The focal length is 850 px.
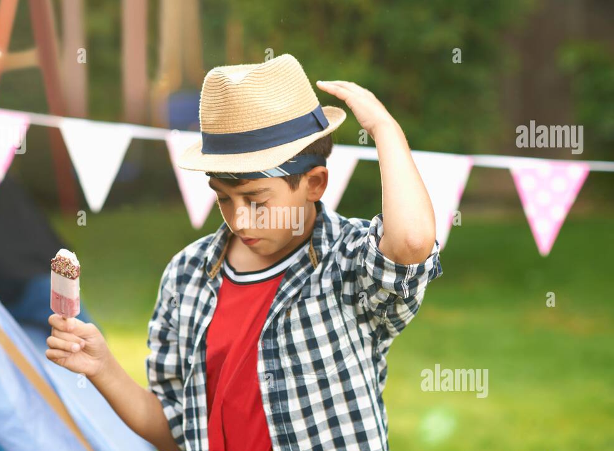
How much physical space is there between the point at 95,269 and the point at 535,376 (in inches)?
182

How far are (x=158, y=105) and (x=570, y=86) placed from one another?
18.9ft

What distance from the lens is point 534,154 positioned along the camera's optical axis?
33.9ft

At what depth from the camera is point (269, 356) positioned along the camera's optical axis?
184cm

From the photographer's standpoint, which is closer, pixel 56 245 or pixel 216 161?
pixel 216 161

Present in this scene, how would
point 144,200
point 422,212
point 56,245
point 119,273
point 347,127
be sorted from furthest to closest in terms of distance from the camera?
point 144,200
point 119,273
point 347,127
point 56,245
point 422,212

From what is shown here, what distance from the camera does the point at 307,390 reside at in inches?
72.5

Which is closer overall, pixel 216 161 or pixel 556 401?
pixel 216 161

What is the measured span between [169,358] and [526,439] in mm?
3242

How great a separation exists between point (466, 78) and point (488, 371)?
303 cm

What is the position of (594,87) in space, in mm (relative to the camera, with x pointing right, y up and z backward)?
(3486, 1680, -10561)

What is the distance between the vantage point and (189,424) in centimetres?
193

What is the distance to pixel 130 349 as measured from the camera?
19.7ft

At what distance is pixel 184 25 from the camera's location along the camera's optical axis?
325 inches

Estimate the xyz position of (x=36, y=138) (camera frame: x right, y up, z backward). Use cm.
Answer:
(-363, 116, -1132)

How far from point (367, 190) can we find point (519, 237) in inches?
128

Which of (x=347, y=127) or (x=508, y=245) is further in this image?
(x=508, y=245)

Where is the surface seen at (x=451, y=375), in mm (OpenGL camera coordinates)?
(1047, -1089, -6193)

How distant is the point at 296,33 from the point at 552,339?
3490 millimetres

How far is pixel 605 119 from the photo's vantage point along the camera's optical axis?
33.8 ft

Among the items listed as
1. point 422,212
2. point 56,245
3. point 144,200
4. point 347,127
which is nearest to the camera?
point 422,212

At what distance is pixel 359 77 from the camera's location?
7.10 meters

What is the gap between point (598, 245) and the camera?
9.65m
